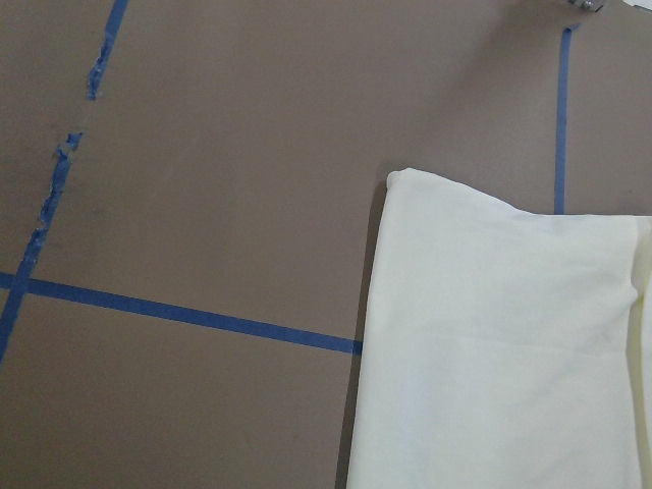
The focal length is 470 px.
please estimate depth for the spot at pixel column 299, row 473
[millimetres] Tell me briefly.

Looks like 320 mm.

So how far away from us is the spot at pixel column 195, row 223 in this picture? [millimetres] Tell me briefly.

The camera is 348 mm from the spot at pixel column 195, row 223.

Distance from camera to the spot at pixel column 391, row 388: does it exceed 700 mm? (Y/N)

N

